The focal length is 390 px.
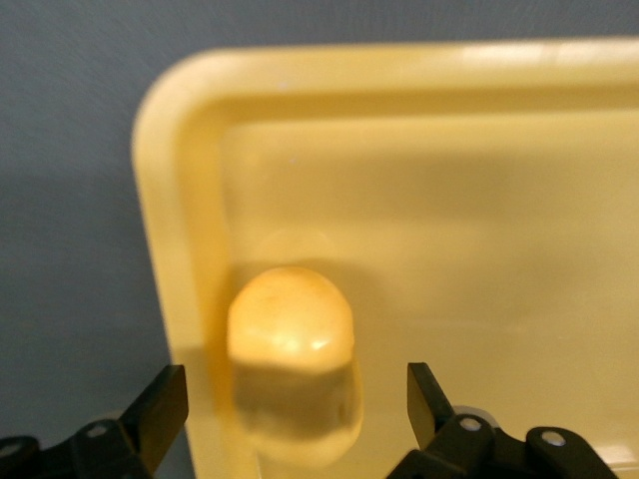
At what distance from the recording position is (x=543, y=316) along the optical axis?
0.200m

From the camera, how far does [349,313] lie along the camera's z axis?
0.550 feet

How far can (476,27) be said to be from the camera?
0.156 meters

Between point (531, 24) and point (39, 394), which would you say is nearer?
point (531, 24)

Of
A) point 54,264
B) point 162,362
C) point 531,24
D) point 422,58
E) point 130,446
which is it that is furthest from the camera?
point 162,362

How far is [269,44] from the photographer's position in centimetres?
15.4

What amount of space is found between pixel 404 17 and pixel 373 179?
0.214ft

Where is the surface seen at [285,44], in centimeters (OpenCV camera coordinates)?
(-1.5, -8.0, 15.4)

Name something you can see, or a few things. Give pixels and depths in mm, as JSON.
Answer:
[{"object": "tray", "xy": [449, 200], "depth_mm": 176}, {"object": "potato", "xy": [290, 349], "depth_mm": 154}]

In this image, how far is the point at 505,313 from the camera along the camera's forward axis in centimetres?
19.7

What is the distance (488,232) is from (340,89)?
0.321 feet

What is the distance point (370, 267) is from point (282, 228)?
0.046 m

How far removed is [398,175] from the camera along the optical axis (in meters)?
0.171

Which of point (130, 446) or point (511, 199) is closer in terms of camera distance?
point (130, 446)

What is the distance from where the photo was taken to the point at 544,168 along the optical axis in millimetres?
174

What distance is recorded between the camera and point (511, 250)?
18.6cm

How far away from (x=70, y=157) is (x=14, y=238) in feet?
0.157

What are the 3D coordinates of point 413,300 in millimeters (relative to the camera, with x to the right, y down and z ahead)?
(45, 28, 192)
